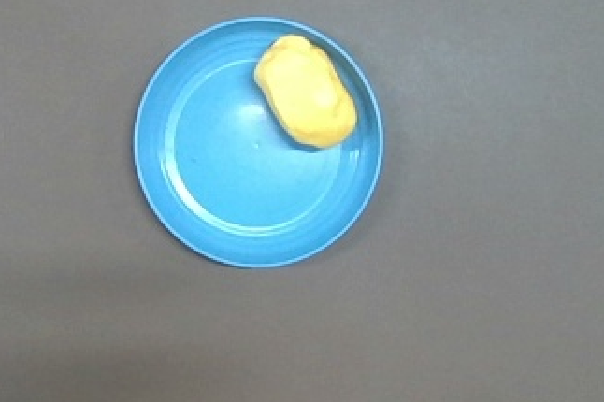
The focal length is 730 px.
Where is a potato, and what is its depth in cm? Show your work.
Location: (303, 92)
Opposite edges: (275, 39), (335, 145)
Apparent size = sqrt((335 - 275)^2 + (145 - 39)^2) = 122 px
Real size: about 9.3 cm
Depth = focal length * real size / apparent size = 730 * 9.3 / 122 = 55.6 cm
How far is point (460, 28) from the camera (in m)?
0.58
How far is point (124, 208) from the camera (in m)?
0.60
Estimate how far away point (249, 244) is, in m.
0.59
